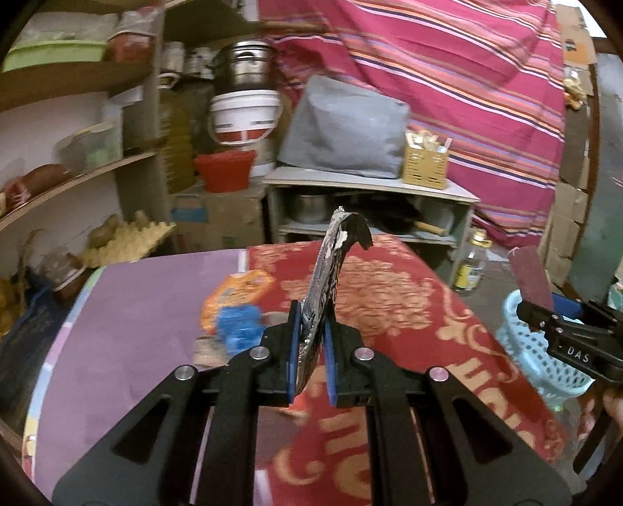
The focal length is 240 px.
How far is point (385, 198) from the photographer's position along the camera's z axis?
3.228 feet

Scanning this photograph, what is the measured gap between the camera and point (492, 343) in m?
0.253

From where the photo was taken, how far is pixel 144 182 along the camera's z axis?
66.8 centimetres

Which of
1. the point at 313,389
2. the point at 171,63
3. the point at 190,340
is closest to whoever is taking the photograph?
the point at 313,389

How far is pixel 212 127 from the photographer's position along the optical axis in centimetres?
87.6

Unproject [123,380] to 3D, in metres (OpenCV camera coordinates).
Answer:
(-0.234, 0.161, 0.202)

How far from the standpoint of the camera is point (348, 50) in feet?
2.644

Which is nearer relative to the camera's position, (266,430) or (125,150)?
(266,430)

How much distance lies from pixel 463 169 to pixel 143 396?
1.347m

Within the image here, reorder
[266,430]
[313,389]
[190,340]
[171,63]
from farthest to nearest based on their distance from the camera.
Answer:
[171,63] → [190,340] → [313,389] → [266,430]

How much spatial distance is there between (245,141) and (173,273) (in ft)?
2.180

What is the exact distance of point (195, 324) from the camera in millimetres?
304

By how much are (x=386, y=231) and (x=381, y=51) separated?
80.5 centimetres

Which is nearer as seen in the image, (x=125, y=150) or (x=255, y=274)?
(x=255, y=274)

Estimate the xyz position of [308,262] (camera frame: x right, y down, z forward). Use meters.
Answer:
(-0.005, 0.018, 0.442)

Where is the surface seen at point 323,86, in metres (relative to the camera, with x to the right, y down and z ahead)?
(0.045, -0.608, 0.734)

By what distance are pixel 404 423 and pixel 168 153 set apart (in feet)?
3.153

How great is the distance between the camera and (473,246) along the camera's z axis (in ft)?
3.270

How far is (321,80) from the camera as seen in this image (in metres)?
0.735

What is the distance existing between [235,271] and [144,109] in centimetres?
64.9

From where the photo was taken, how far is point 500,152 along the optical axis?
88.4 centimetres

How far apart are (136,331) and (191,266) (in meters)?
0.170

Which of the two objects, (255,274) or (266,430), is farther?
(255,274)
